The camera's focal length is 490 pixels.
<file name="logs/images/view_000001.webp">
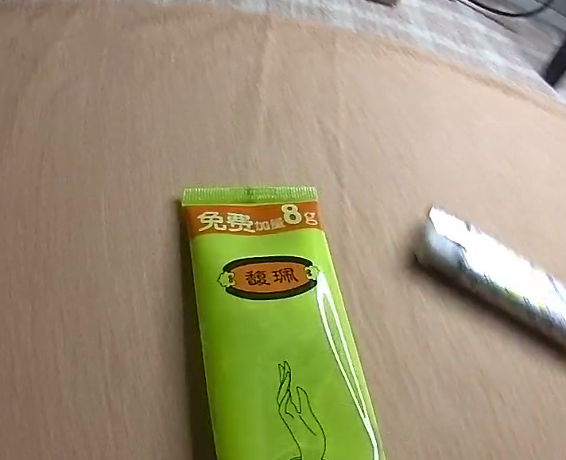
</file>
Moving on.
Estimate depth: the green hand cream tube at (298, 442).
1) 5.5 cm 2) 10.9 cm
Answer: 2
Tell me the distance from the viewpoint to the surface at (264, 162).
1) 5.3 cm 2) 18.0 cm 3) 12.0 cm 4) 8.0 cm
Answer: 2
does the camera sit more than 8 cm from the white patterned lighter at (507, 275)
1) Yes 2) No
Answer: 1
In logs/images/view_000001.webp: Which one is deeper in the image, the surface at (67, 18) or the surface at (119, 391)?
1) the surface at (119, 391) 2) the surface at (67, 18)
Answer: 2
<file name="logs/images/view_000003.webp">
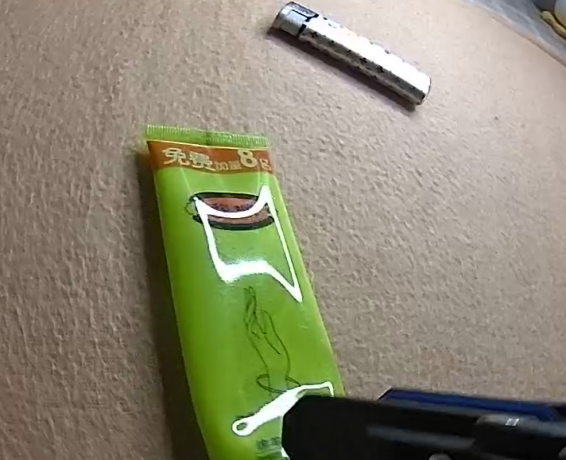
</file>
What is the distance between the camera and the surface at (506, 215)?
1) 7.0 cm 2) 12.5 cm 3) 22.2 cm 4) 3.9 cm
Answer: 3
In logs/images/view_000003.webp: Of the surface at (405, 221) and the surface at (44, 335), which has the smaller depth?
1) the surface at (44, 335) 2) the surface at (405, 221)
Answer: 1
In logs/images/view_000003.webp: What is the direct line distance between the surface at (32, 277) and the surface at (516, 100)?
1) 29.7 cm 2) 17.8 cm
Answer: 1
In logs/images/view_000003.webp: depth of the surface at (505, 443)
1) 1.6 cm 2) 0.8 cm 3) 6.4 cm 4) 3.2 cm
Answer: 3
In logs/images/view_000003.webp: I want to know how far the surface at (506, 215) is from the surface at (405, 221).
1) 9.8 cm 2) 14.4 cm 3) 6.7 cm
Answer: 3
